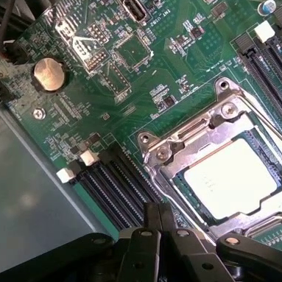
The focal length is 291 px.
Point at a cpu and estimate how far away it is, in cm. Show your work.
Pixel: (229, 177)
Edge pixels: (201, 201), (261, 162)
Size in the image = √((261 − 201)² + (201 − 162)²) = 72 px
Physical size ≈ 4.2 cm
Depth = focal length × physical size / size in the image = 291 × 4.2 / 72 = 17.0 cm
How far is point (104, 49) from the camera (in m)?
0.17
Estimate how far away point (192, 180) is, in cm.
17.3
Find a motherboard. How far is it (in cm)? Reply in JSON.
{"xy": [143, 54], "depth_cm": 16.7}
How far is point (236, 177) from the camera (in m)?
0.17
